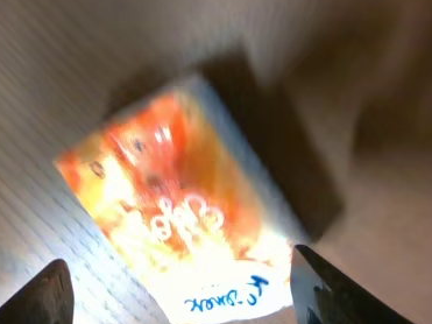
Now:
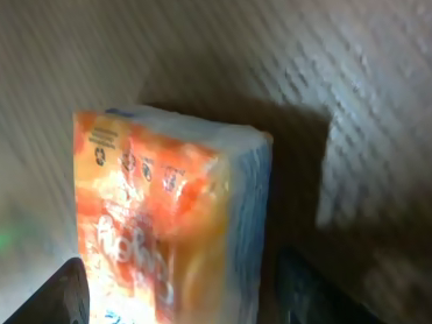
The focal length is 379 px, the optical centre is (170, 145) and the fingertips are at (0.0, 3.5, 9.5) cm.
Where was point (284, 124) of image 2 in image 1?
[211, 74]
